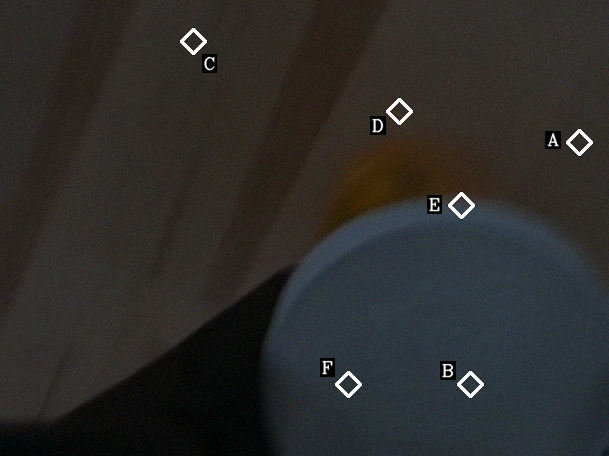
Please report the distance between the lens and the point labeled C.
0.124 m
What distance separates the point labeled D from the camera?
0.128 m
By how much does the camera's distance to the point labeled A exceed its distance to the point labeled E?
0.058 m
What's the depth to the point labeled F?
0.073 m
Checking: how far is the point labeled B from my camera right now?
0.072 m
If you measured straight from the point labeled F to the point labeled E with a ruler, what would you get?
0.025 m
